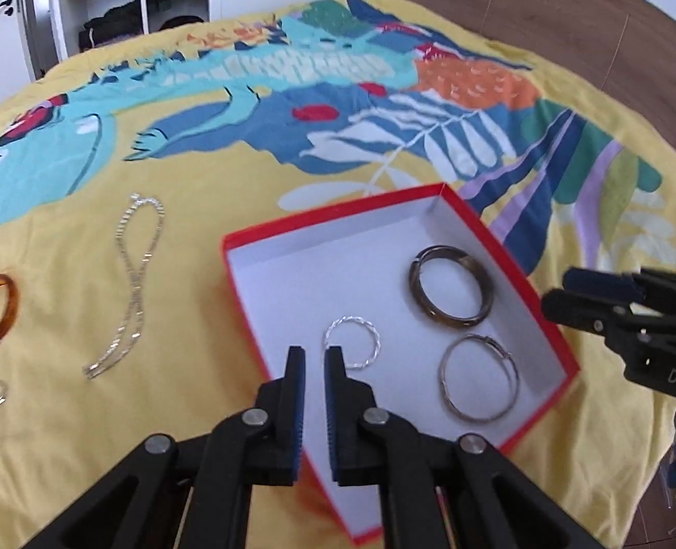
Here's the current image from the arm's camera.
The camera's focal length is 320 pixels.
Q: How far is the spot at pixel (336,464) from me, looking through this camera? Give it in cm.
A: 6.6
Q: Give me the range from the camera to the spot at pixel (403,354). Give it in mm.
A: 212
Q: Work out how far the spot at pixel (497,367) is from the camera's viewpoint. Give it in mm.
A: 215
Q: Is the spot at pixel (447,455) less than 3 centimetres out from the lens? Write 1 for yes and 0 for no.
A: 0
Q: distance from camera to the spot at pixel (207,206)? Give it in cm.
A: 25.9
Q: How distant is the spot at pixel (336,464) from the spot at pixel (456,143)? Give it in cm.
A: 41.7
